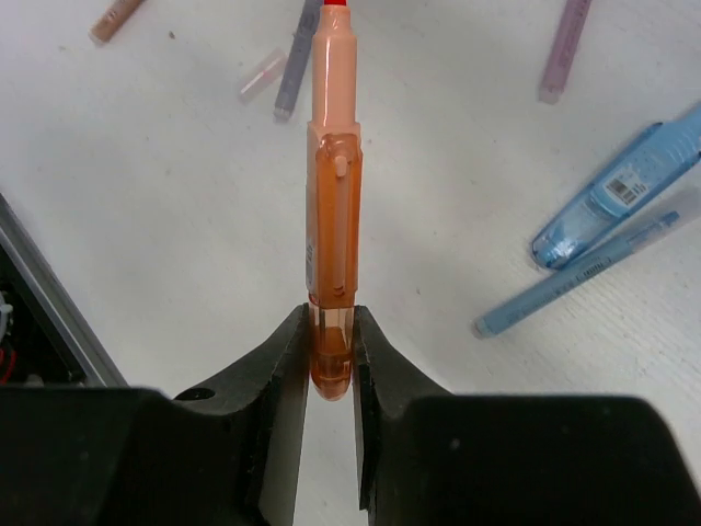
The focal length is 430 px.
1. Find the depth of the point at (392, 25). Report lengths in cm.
about 25.9 cm
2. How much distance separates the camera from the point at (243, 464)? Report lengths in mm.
about 55 mm
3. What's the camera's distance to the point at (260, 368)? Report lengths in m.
about 0.090 m
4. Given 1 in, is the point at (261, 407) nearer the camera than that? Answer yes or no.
no
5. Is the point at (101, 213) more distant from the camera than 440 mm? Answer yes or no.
no
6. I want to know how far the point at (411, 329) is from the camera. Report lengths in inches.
about 9.7 in
